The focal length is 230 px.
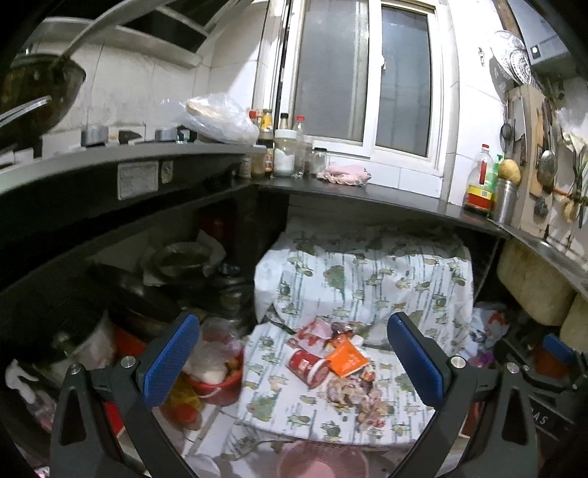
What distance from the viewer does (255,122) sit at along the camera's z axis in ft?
2.398

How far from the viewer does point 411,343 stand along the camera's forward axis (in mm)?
83

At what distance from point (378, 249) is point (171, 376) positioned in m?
0.709

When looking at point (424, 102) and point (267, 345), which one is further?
point (424, 102)

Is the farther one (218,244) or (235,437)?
(218,244)

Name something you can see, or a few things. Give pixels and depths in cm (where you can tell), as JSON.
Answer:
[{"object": "pink mesh basket", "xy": [321, 461]}, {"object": "orange carton", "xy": [345, 361], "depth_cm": 55.7}, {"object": "red bucket", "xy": [217, 378], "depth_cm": 58.1}, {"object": "frog-patterned cloth", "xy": [363, 279], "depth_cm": 64.8}, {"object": "red cup", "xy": [307, 367], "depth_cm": 50.7}]

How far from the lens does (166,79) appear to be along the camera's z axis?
0.579m

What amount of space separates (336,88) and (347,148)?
1.016ft

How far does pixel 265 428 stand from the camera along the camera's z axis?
1.280 feet

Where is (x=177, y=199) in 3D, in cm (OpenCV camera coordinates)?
(-19.1, -7.9, 33.0)

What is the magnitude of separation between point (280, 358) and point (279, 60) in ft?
3.956

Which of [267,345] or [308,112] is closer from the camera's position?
[267,345]

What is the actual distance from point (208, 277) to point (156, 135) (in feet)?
1.674

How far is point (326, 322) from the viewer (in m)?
0.659

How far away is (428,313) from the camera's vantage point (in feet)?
1.847

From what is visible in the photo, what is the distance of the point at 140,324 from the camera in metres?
0.439

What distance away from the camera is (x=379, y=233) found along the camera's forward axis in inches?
31.28

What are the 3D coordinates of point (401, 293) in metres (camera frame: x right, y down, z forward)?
(0.291, 0.123, 0.554)
